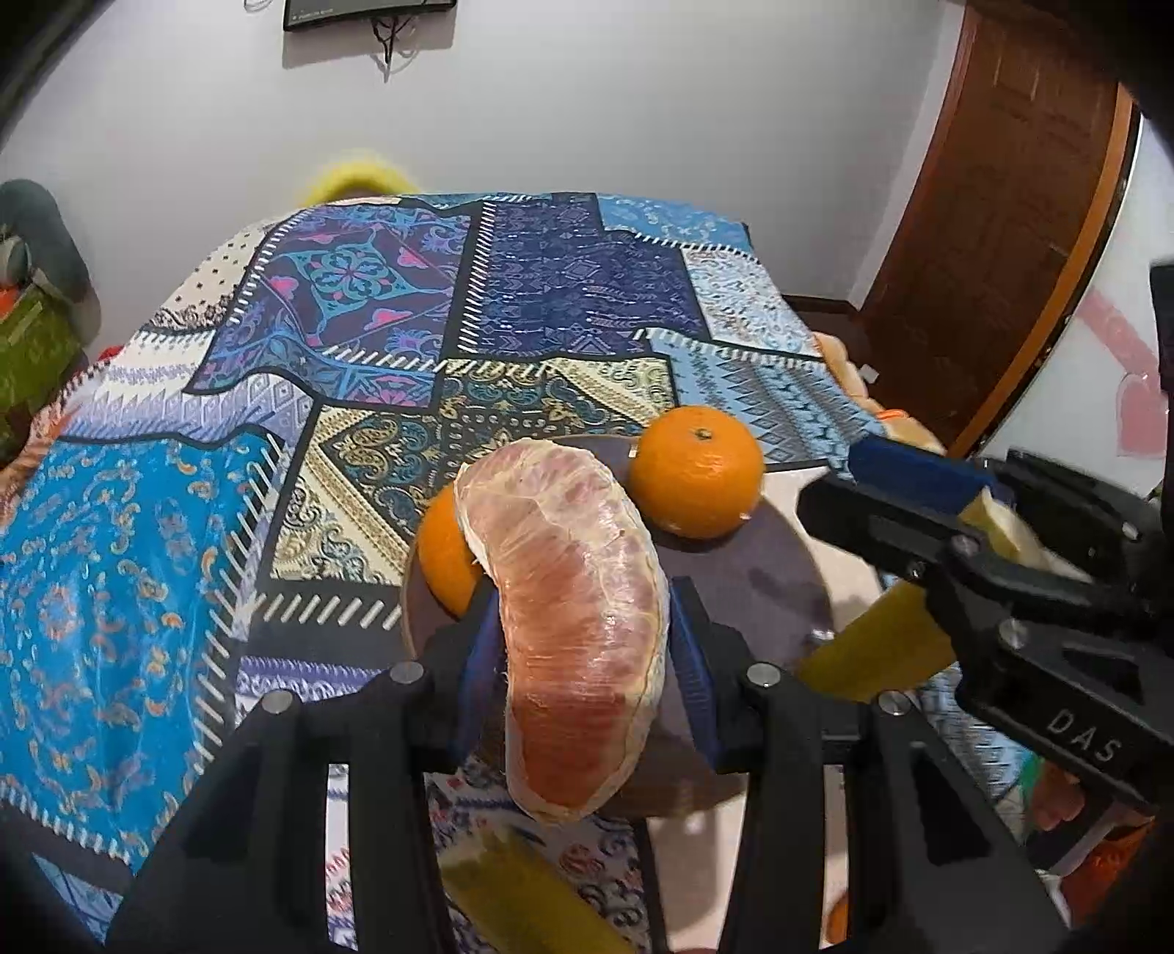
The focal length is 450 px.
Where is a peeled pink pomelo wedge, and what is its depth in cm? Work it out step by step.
Position in the image: (560, 538)
Endpoints: (505, 638), (668, 607)
Apparent size = √((668 − 505)² + (638 − 607)²) = 166 px
True size ≈ 4.0 cm
Distance = focal length × true size ÷ apparent size = 450 × 4.0 ÷ 166 = 10.8 cm
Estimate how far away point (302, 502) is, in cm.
20.1
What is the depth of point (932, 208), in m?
1.247
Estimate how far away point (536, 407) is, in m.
0.285
